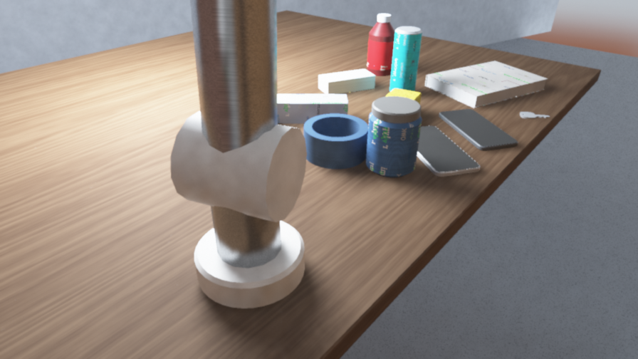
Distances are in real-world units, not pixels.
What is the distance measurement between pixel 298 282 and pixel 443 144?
0.39 metres

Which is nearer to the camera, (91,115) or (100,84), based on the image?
(91,115)

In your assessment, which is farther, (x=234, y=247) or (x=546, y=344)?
(x=546, y=344)

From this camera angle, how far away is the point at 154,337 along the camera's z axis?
1.383 ft

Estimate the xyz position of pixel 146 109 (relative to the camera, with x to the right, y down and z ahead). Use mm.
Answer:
(-338, -137, 882)

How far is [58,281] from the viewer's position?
19.04 inches

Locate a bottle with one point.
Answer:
[381,46]

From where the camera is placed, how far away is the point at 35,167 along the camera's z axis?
2.254 feet

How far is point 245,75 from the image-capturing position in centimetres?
35.8

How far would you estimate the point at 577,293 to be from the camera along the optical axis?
1703 millimetres

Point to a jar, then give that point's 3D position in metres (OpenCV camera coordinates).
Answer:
(393, 136), at (0.104, -0.060, 0.628)

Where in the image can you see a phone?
[478,129]

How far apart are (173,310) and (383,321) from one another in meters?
1.25

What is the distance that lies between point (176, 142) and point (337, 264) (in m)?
0.22

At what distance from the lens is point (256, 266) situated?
454 mm

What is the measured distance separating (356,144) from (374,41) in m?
0.44

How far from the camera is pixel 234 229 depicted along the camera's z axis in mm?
428

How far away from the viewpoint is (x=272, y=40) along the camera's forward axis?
36.4 cm

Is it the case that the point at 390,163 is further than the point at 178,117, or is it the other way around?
the point at 178,117

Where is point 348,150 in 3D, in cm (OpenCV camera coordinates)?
(4.4, -4.3, 67.7)

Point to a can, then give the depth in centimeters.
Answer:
[406,58], 90.2 centimeters
